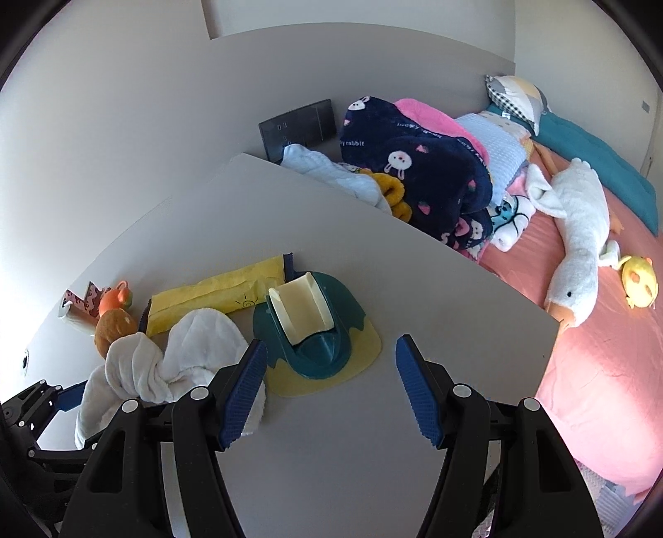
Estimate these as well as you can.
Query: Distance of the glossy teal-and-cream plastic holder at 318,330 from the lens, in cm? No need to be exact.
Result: 14
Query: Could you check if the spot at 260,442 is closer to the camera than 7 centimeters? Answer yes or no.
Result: No.
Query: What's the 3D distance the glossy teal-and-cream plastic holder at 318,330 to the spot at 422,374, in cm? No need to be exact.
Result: 7
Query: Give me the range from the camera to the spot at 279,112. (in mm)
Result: 385
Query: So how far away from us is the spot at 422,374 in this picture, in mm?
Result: 84
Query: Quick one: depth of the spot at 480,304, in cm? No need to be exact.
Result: 17
